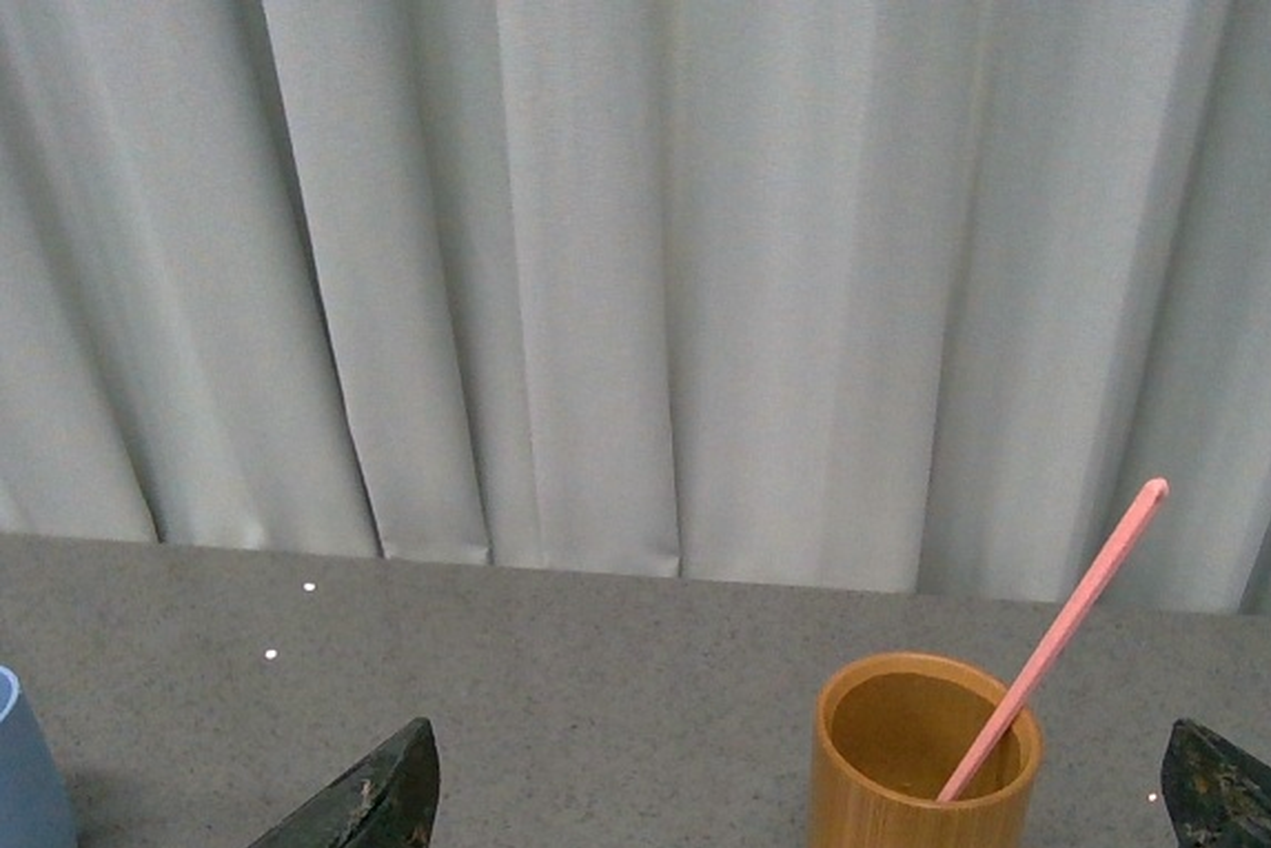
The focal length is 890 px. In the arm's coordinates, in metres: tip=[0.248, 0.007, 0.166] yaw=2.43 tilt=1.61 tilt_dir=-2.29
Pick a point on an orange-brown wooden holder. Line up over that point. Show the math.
Orange-brown wooden holder: at (914, 835)
Spot straight below the gripper: below the picture
Gap right in the picture ≈ 0.057 m
Gap up in the picture ≈ 0.143 m
Picture right, in the arm's axes = (cos(yaw), sin(yaw)) = (cos(2.43), sin(2.43)) = (-0.757, 0.653)
Picture up, in the arm's axes = (-sin(yaw), cos(yaw)) = (-0.653, -0.757)
Move = gap right · picture right + gap up · picture up = 0.057 · (-0.757, 0.653) + 0.143 · (-0.653, -0.757) = (-0.137, -0.071) m
Goal = tip + move = (0.248, 0.007) + (-0.137, -0.071) = (0.111, -0.064) m
Length of the move = √((-0.137)² + (-0.071)²) = 0.154 m
Lined up already (within 0.02 m)? 0.154 ≥ 0.02, so no
